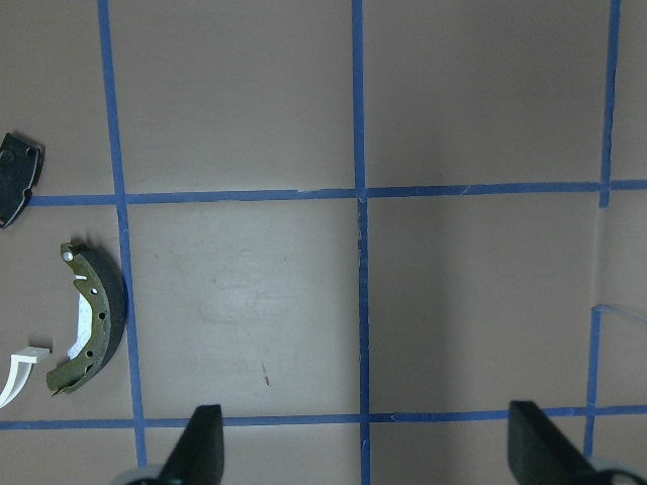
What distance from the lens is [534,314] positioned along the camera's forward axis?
1.592ft

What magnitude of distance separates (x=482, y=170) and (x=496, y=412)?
25.8 centimetres

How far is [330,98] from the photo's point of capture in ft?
1.490

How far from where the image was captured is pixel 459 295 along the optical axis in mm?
482

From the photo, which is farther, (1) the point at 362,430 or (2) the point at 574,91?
(1) the point at 362,430

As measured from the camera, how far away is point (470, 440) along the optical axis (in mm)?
505

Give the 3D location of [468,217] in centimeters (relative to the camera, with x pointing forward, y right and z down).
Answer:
(47.1, 14.3, -2.7)

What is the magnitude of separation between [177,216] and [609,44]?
1.481 ft

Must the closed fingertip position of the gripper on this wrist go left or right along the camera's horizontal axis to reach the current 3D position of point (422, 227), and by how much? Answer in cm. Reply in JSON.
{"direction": "right", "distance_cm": 8.4}

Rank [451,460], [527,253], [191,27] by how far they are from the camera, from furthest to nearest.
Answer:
[451,460], [527,253], [191,27]

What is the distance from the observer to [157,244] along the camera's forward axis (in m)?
0.475

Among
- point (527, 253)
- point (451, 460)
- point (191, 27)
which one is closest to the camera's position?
point (191, 27)

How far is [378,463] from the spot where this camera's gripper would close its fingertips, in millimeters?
395

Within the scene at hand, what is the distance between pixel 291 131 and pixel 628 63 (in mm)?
331

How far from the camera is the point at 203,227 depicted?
47.2 cm

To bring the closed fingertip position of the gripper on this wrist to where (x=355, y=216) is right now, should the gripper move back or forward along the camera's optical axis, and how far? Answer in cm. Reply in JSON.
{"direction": "forward", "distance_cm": 31.0}

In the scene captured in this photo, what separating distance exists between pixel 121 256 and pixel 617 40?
0.529 metres

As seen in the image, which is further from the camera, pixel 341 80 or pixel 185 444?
pixel 341 80

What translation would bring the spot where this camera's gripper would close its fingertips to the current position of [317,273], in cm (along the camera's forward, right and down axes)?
(31.9, -2.1, -2.8)

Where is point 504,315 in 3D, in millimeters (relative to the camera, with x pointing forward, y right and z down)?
(485, 185, 74)

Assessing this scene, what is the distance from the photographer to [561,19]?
0.444 meters

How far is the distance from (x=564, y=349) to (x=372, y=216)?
0.246 meters

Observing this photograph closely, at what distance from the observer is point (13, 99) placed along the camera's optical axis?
45.4 cm

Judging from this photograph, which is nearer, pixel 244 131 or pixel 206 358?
pixel 244 131

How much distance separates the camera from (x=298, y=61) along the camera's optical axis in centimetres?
44.9

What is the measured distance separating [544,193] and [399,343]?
0.688ft

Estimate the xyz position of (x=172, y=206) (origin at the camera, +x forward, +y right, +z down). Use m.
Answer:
(0.469, -0.154, -0.038)
